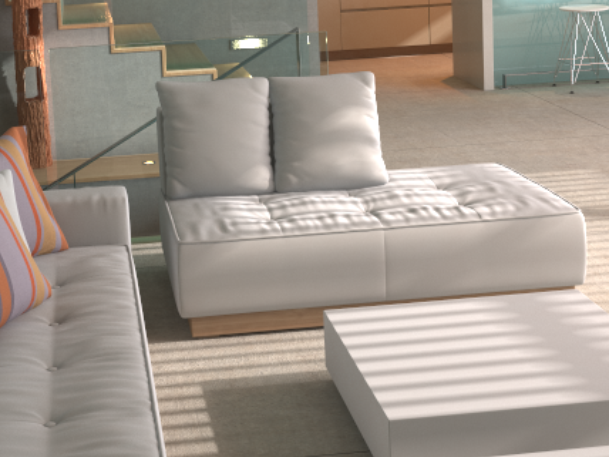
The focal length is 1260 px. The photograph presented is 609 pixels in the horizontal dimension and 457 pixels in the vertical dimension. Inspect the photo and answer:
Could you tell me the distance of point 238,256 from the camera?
187 inches

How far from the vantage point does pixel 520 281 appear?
4991 millimetres

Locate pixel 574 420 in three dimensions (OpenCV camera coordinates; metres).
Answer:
(0.74, 0.52, 3.66)

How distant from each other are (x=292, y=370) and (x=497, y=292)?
3.12 feet

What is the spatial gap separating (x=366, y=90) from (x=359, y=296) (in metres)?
1.02

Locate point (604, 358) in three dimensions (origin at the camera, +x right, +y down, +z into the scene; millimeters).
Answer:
(889, 376, 3950)

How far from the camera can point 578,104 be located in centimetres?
917

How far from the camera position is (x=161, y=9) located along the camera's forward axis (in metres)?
7.93

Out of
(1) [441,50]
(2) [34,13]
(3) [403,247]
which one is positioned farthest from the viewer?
(1) [441,50]

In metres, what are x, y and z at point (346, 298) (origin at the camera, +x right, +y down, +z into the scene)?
(0.15, 0.26, 4.89)

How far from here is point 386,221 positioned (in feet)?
16.0

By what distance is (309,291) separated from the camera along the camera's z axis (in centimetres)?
485

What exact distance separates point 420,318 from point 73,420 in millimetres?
1457

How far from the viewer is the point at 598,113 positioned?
29.0ft

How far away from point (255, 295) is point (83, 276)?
0.75m

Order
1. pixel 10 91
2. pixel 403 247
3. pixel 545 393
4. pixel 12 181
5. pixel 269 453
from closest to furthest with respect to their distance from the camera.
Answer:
pixel 545 393 < pixel 269 453 < pixel 12 181 < pixel 403 247 < pixel 10 91

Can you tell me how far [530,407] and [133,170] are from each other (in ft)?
9.47

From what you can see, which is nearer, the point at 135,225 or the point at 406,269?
the point at 406,269

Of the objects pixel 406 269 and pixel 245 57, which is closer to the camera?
pixel 406 269

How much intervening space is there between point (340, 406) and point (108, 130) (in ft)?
7.31

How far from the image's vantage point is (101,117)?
19.4 feet

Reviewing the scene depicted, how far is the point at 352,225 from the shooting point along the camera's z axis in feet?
15.9

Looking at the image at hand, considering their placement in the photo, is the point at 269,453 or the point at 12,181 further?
the point at 12,181
